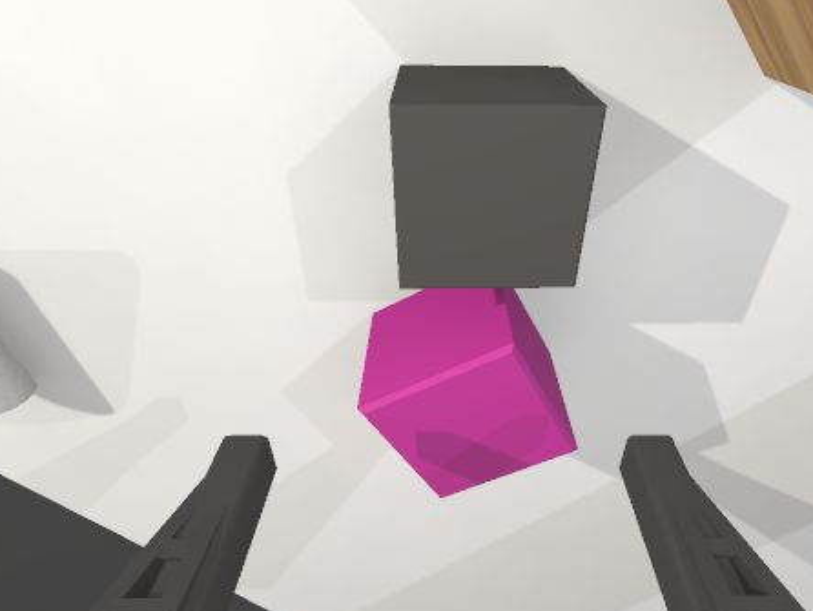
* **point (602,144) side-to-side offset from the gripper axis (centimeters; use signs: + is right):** 4
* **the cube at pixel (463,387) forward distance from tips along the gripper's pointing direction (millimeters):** 20
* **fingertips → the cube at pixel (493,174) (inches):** 2
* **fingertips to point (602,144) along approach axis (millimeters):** 60
